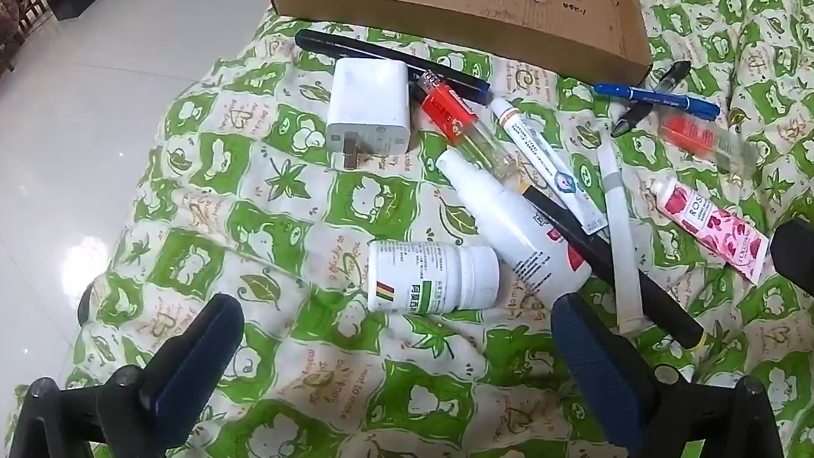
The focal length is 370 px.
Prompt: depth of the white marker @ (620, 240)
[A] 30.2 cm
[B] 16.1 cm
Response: [B]

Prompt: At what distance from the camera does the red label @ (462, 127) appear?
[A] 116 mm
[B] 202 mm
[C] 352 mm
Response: [B]

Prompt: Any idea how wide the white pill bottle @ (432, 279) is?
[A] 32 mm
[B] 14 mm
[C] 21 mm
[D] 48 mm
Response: [A]

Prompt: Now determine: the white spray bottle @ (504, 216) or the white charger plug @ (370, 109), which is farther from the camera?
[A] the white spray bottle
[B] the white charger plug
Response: [B]

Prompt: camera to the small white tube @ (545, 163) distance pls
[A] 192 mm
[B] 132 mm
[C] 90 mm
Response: [A]

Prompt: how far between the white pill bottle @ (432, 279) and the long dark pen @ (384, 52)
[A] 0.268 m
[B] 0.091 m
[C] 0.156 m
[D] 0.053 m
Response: [C]

